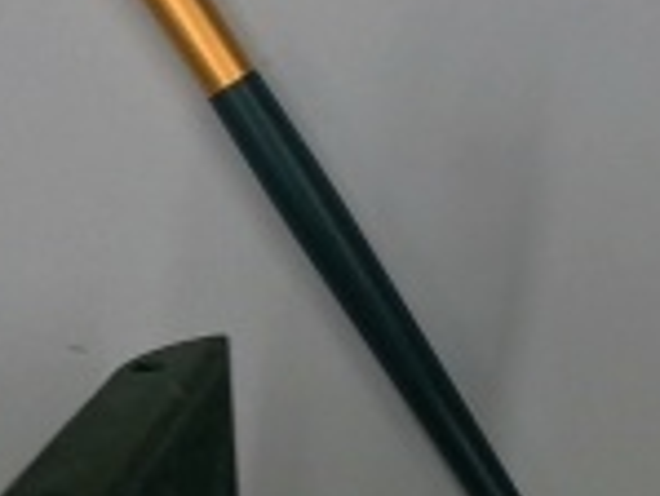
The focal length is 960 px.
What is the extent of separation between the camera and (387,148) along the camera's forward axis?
0.455 ft

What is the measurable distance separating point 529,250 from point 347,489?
0.148 feet

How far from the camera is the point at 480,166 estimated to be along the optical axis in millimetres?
140

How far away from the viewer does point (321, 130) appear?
0.451 ft

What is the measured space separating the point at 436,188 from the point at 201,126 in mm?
34

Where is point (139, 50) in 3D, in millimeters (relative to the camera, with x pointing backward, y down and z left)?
(-134, -26, 25)

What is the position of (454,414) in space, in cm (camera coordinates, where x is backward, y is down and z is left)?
(-13.8, 2.4, -1.8)

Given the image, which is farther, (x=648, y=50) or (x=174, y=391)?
(x=648, y=50)

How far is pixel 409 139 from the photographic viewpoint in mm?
139

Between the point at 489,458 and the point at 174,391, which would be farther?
the point at 489,458

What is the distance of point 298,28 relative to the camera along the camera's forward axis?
0.447ft

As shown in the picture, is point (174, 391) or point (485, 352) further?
point (485, 352)

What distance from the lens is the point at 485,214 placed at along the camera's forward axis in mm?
141

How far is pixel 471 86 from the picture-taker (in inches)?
5.48

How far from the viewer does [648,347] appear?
0.145 meters

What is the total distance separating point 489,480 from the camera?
0.457ft

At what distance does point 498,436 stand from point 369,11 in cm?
6.5

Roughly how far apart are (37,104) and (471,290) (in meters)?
0.064

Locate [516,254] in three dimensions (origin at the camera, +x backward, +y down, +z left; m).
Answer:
(-0.142, 0.001, -0.028)

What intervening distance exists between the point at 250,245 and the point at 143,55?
0.094ft
